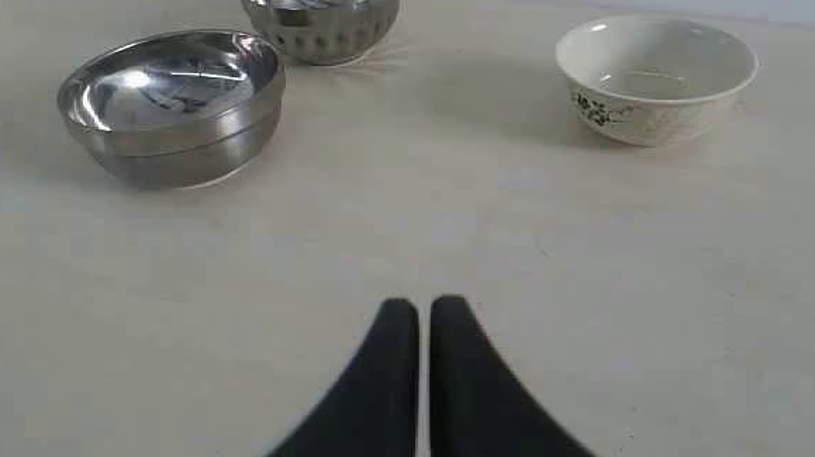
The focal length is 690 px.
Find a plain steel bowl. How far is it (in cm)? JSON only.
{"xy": [171, 104], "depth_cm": 47.9}
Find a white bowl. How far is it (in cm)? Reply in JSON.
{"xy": [656, 78], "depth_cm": 51.4}
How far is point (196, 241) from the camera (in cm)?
41.2
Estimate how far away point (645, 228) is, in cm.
40.0
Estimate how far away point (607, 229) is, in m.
0.401
